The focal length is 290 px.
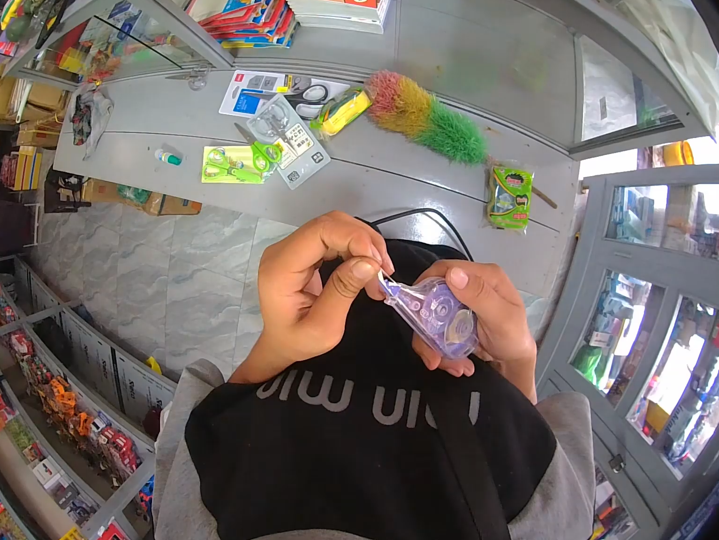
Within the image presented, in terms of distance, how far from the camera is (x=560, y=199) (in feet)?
1.53

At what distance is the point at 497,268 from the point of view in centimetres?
18.1

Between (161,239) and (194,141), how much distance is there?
1223 millimetres

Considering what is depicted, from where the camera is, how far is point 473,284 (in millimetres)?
166

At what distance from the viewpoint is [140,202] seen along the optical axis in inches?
38.35

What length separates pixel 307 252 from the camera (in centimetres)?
14.3

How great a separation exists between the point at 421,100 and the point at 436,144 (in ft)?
0.26

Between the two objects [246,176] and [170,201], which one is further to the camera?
[170,201]

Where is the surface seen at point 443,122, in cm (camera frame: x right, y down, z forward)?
(14.1, -23.9, 41.4)

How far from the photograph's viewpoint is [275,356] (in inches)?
7.31

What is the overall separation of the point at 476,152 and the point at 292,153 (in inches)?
12.68

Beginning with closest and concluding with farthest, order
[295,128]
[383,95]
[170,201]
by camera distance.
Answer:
[383,95], [295,128], [170,201]

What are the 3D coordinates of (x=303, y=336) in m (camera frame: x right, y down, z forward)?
(-0.031, 0.037, 0.156)

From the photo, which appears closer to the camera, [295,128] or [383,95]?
[383,95]

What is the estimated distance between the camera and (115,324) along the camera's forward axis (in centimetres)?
161.6

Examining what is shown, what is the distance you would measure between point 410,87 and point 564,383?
1285 mm

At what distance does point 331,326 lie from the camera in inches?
6.01

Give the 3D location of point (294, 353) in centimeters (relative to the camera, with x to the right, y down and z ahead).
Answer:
(-4.0, 5.1, 17.0)

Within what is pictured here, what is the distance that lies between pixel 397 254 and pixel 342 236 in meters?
0.24

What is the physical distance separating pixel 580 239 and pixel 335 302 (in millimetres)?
1517

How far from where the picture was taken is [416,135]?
44.2 cm

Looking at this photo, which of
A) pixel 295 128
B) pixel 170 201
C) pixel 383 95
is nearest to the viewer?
pixel 383 95
